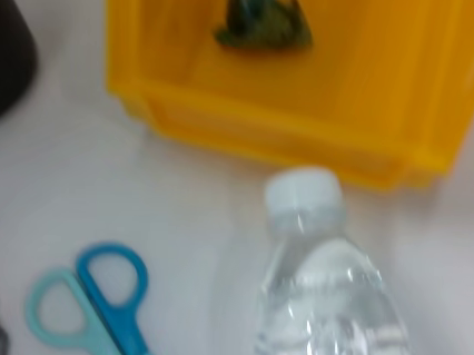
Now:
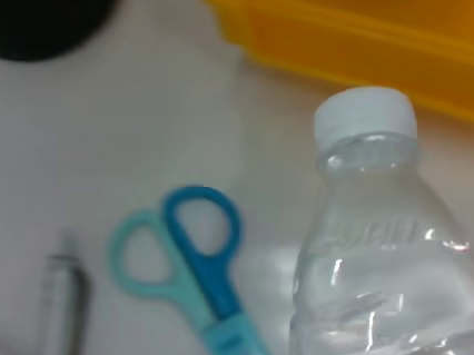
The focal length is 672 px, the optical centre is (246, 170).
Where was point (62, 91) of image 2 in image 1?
out of view
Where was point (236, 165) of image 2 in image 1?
[143, 224]
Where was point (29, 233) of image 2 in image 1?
out of view
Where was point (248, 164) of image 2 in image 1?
[154, 223]
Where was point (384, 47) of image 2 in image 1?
[262, 128]
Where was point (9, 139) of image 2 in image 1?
out of view
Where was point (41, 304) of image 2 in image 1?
out of view
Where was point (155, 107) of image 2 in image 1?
[69, 173]
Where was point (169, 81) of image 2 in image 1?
[82, 149]
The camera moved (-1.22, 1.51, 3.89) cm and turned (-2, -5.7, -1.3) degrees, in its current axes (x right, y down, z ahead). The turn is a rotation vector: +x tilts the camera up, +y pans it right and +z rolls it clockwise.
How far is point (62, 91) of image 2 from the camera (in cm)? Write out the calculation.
Same point in image 1: out of view, so can't triangulate
Depth ~ 28.3 cm
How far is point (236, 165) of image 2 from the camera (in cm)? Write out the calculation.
Same point in image 1: (143, 224)
Lens distortion: small
Without the rotation = (143, 224) rotated by (2, 5.7, 1.3) degrees = (210, 198)
Disparity in y = 198 - 165 = 33 px
Pixels from centre = 198 - 170 = 28 px
Depth = (focal length * move down - pixels from centre * move ahead) / disparity = (672 * 1.51 - 28 * 3.89) / 33 = (1014.72 - 108.92) / 33 = 905.8 / 33 = 27.4 cm
